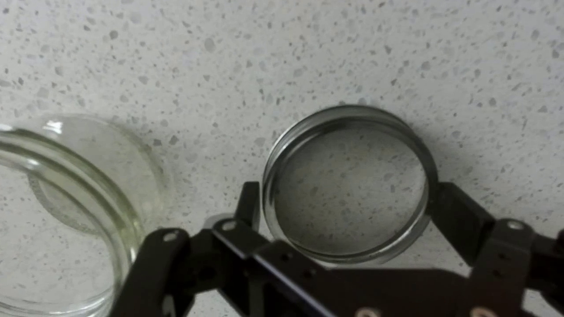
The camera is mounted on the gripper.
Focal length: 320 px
In the depth comparison of the spot at (107, 161) and the spot at (475, 208), the closer one is the spot at (475, 208).
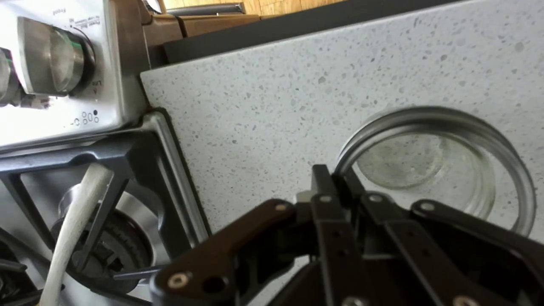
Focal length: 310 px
In the depth comparison of the jar at (399, 161) and the spot at (199, 202), the closer one is the jar at (399, 161).
